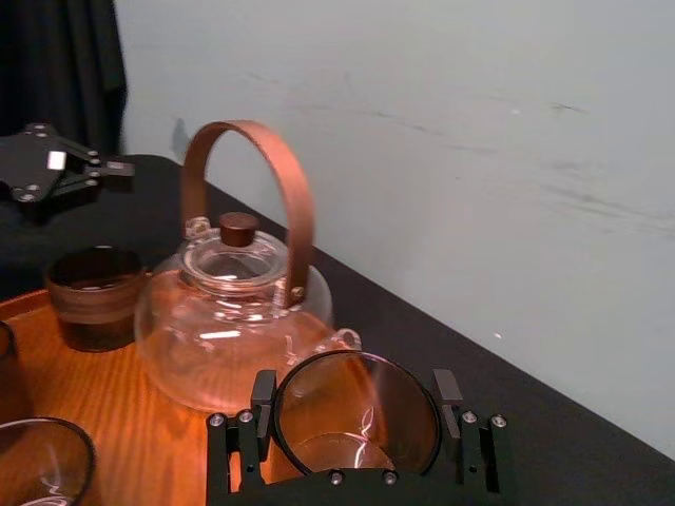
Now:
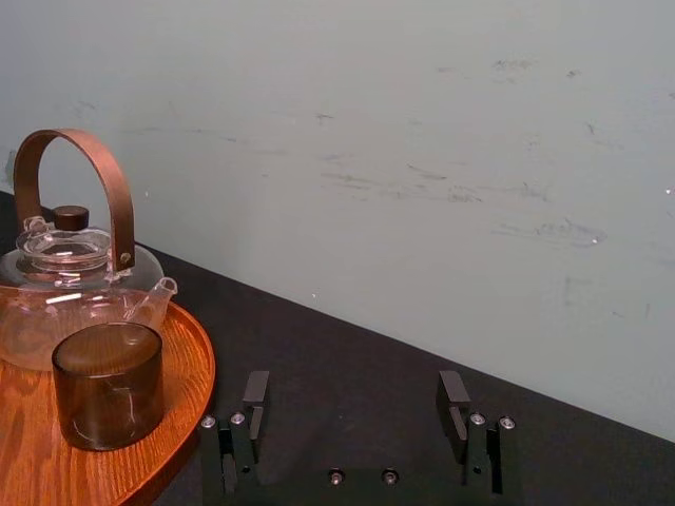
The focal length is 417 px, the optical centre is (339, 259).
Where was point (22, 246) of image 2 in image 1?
[183, 256]
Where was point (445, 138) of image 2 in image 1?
out of view
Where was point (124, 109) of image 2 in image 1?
[294, 83]
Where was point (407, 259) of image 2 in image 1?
[665, 326]
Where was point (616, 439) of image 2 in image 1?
out of view
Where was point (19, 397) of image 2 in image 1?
[169, 441]
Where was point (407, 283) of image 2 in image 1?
[657, 357]
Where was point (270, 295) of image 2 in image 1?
[439, 324]
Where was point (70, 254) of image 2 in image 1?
[233, 279]
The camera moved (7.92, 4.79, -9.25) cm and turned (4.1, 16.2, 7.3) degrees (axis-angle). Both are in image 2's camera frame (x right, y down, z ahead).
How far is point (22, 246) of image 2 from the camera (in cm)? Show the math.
Match in image 1: (183, 256)
Lens distortion: small
With the camera's turn undone = (183, 256) rotated by (-4.1, -16.2, -7.3) degrees = (30, 320)
Parallax in y = 320 - 246 = 74 px
Pixels from centre = 320 - 259 = 61 px
Depth = (focal length · move down - pixels from centre · move ahead) / parallax = (417 · 4.79 - 61 · (-9.25)) / 74 = (1997.43 - (-564.25)) / 74 = 2561.68 / 74 = 34.6 cm
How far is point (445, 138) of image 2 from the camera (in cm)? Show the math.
Match in image 1: out of view, so can't triangulate
Depth ≈ 39.7 cm
